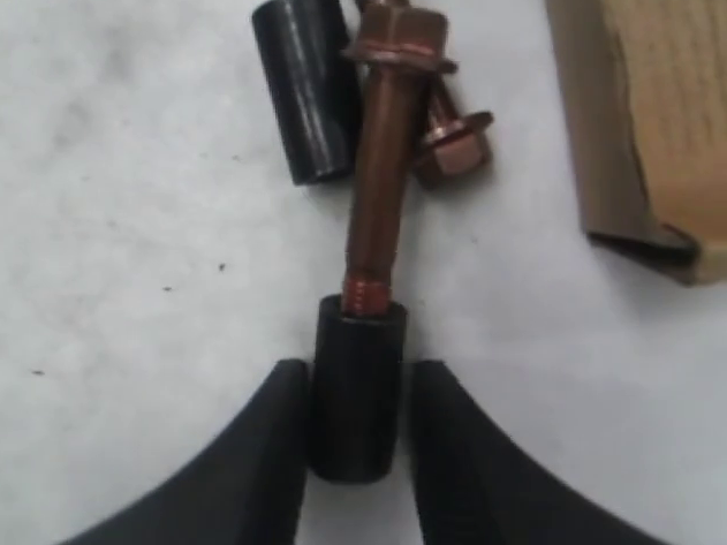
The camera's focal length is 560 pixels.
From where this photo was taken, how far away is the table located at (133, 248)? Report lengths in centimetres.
12.4 centimeters.
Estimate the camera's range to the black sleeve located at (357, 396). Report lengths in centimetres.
10.6 centimeters.
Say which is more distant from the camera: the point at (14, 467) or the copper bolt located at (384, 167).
The point at (14, 467).
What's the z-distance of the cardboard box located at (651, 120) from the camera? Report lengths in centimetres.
11.3 centimeters.
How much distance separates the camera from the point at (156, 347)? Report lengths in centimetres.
12.7 centimeters.
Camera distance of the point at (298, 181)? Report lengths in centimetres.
11.2 centimeters.
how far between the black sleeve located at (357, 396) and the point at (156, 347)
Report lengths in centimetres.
5.0 centimeters.
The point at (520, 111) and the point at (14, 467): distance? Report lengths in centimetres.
13.7 centimeters.
